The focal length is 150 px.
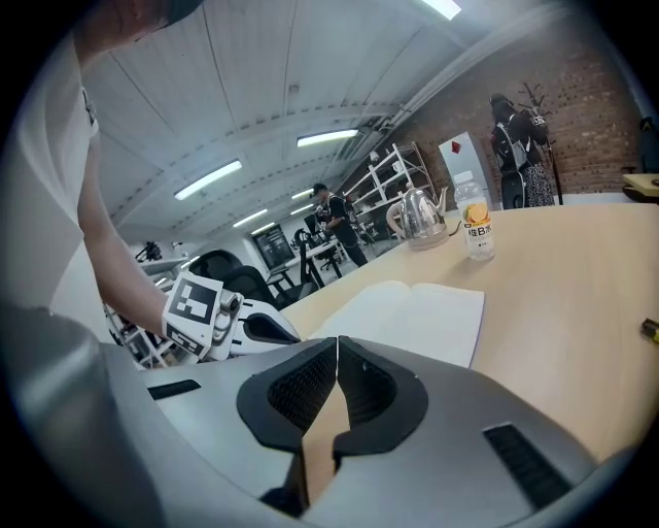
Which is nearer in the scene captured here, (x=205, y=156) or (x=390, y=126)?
(x=205, y=156)

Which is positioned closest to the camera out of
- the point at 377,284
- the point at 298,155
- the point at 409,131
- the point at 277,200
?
the point at 377,284

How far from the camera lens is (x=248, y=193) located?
3.489 meters

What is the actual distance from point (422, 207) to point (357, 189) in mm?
4076

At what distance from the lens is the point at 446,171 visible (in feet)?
7.316

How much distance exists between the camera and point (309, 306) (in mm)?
474

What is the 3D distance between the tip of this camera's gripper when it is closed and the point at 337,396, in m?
0.137

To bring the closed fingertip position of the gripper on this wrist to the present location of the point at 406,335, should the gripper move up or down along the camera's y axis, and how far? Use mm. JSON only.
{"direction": "down", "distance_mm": 53}

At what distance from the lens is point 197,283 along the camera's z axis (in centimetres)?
16.1

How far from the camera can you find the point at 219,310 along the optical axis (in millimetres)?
173

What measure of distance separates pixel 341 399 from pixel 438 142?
11.586ft

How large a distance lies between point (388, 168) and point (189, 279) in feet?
12.376

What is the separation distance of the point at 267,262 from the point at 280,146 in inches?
123.75

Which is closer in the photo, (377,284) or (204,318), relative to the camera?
(204,318)

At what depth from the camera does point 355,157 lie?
12.206 ft

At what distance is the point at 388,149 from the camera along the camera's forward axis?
9.098 feet

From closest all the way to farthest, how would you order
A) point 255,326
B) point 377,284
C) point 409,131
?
1. point 255,326
2. point 377,284
3. point 409,131

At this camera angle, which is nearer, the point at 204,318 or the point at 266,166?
the point at 204,318

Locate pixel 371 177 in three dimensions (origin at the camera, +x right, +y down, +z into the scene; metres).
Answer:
(0.887, -2.104, 3.473)

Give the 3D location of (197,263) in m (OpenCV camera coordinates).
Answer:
(-0.597, -0.002, 0.546)

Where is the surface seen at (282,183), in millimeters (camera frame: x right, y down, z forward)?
(-1418, -2199, 3837)

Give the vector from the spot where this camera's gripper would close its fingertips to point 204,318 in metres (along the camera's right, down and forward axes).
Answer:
(-0.143, 0.009, 0.036)

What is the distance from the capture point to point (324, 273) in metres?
3.733

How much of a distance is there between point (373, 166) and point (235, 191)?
326.8cm

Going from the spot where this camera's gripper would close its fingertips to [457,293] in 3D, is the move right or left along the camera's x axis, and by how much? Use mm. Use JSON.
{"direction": "right", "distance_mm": 221}

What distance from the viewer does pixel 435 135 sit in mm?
2023

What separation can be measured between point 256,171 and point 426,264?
12.070 feet
